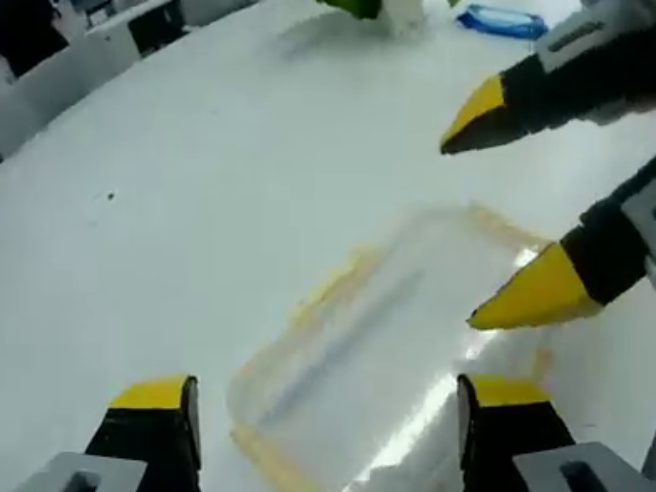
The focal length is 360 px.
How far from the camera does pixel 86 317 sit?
0.939 ft

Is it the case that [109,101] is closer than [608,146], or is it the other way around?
[608,146]

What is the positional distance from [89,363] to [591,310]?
350 mm

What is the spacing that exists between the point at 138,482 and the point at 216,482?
0.18 metres

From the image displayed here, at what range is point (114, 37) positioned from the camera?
1789 millimetres

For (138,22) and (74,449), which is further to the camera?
(138,22)

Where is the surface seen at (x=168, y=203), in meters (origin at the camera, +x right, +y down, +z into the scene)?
(-0.180, -0.045, 0.370)

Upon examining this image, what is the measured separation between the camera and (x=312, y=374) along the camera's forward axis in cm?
23.1

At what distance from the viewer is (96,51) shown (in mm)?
717

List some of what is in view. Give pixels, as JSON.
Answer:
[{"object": "clear plastic food container", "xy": [384, 372]}]

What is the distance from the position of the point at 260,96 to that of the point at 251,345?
1.266 ft

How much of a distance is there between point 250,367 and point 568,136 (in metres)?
0.41

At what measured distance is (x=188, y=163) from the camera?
16.26 inches

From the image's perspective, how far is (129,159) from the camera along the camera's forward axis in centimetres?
45.3

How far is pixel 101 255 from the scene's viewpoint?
13.25 inches

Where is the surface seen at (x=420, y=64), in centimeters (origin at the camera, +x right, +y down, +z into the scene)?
(14.4, -27.6, 48.1)

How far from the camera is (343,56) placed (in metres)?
0.54

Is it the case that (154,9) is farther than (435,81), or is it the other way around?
(154,9)
